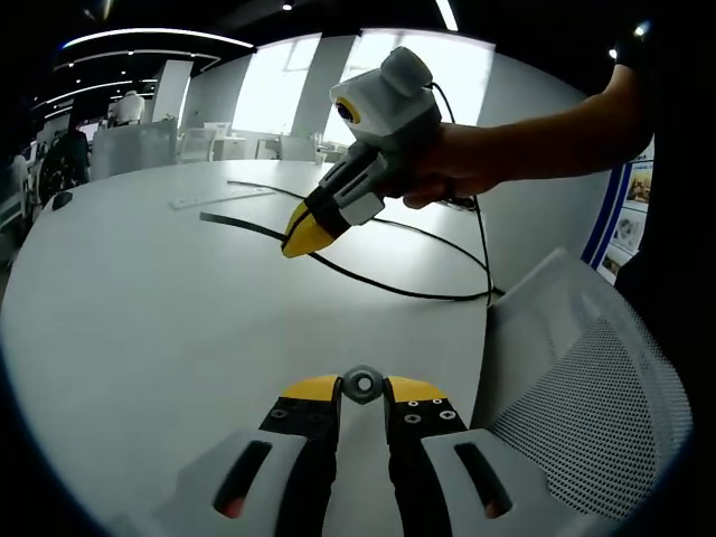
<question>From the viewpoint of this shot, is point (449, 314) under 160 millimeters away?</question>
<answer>no</answer>
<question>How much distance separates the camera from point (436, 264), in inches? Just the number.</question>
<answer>18.0</answer>
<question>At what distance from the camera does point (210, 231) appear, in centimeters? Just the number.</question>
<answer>32.9</answer>
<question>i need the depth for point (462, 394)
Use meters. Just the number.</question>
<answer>0.196</answer>
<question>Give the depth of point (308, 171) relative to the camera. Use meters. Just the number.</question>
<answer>1.059</answer>
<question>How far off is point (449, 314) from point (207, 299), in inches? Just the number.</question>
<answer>12.0</answer>
